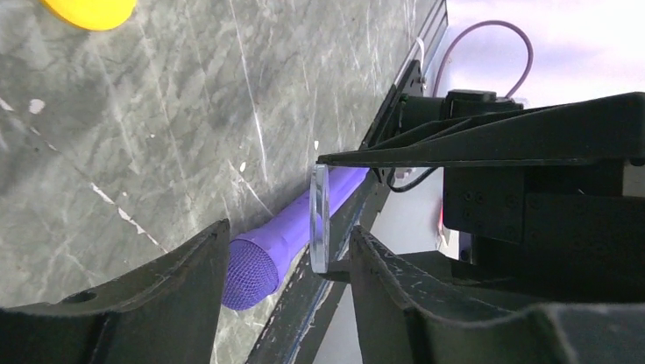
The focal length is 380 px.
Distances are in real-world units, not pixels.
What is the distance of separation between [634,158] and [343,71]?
0.304 meters

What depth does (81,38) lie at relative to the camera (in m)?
0.173

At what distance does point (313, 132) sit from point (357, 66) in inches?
4.45

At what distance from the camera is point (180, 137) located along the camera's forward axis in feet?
0.756

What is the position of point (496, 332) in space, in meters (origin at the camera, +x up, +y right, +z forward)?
(-0.017, 0.019, 0.043)

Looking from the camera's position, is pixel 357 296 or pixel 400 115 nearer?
pixel 357 296

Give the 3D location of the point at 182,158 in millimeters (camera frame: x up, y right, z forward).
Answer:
(15, -88, 234)

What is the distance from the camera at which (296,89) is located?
332 millimetres

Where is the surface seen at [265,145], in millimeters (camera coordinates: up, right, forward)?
(29, -47, 305)

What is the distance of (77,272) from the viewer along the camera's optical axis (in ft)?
0.611

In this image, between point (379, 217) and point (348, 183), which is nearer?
point (348, 183)

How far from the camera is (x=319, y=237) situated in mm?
175

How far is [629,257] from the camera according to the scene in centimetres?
13.9

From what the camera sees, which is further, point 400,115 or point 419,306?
point 400,115

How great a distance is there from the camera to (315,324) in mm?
413

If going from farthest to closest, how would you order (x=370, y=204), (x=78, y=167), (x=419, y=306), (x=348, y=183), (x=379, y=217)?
(x=379, y=217) → (x=370, y=204) → (x=348, y=183) → (x=78, y=167) → (x=419, y=306)

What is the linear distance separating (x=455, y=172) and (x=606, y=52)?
611mm

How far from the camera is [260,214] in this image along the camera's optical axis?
31.2 cm

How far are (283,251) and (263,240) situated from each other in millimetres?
19

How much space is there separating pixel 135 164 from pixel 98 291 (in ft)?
0.479

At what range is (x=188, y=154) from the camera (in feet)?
0.783

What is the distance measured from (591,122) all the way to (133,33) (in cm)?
21.1

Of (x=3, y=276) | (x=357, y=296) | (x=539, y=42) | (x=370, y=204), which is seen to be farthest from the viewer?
(x=539, y=42)
